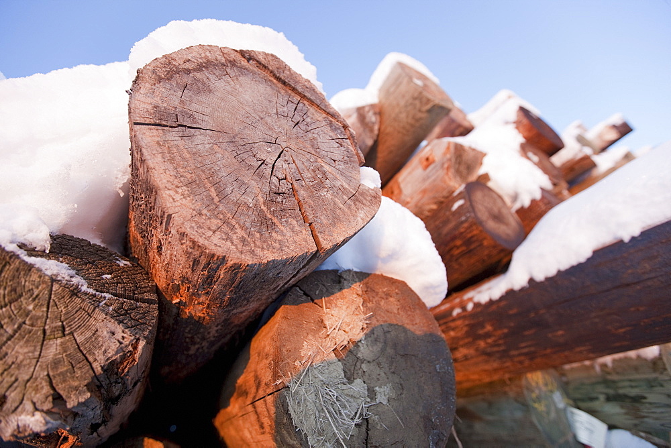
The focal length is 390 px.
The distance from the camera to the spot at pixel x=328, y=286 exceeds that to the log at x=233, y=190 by 154 mm.
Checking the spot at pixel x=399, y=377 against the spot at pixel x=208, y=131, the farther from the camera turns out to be the spot at pixel x=399, y=377.
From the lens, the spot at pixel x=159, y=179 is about 393 mm away.
